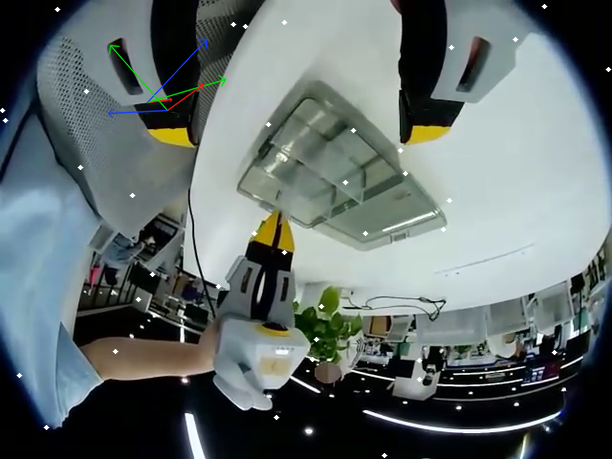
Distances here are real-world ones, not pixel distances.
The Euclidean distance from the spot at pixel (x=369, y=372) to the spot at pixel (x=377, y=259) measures 5486mm.
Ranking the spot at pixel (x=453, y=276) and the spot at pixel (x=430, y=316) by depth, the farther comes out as the spot at pixel (x=430, y=316).
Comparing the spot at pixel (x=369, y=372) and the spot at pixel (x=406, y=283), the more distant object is the spot at pixel (x=369, y=372).
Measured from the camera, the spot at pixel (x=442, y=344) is 800mm away.
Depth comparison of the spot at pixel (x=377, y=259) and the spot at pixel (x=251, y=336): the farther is the spot at pixel (x=377, y=259).
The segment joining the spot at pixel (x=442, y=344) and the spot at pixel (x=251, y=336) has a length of 1221mm.
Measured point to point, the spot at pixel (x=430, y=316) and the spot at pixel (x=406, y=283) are 326mm apart.
